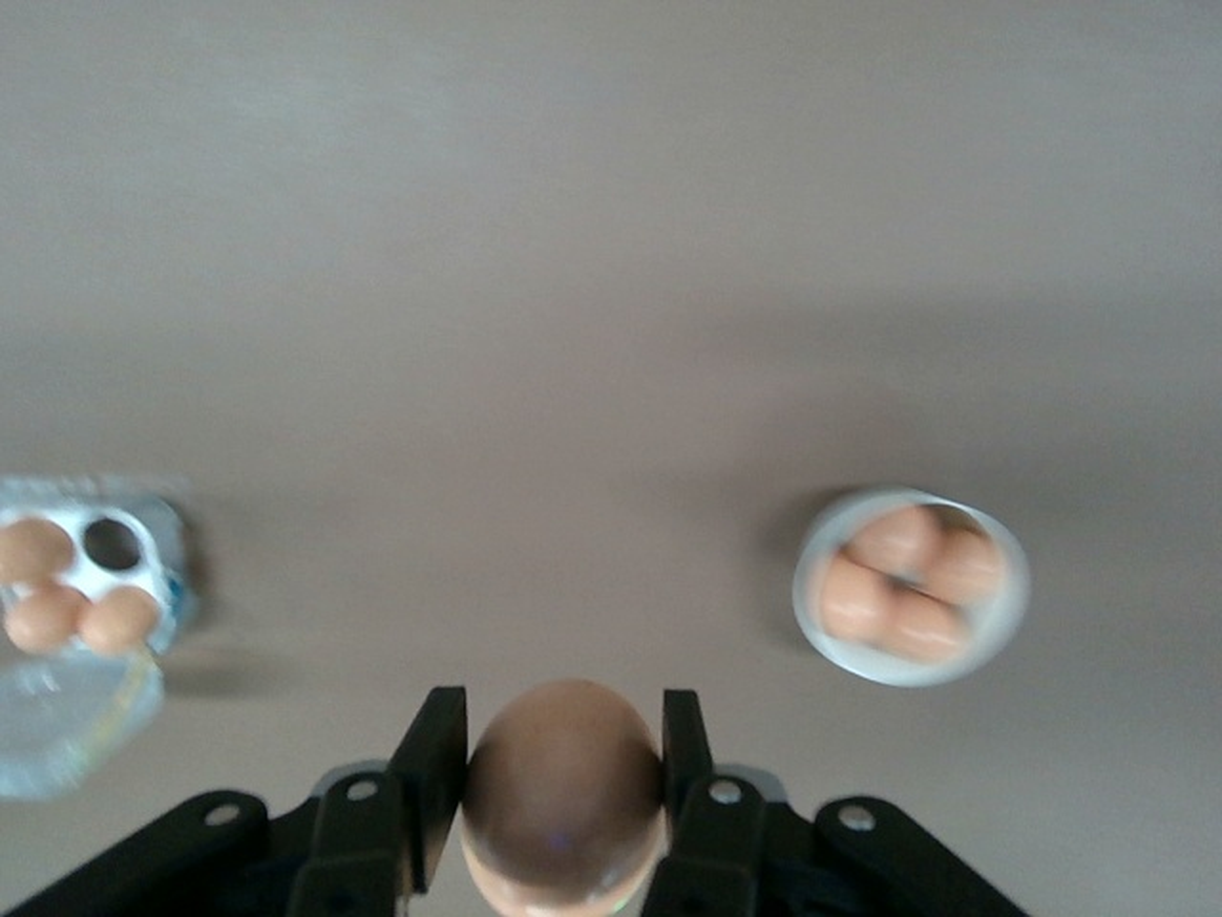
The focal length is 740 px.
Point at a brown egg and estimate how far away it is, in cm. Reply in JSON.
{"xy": [35, 549], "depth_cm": 43.8}
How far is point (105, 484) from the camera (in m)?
0.471
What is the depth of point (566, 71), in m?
0.380
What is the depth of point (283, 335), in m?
0.433
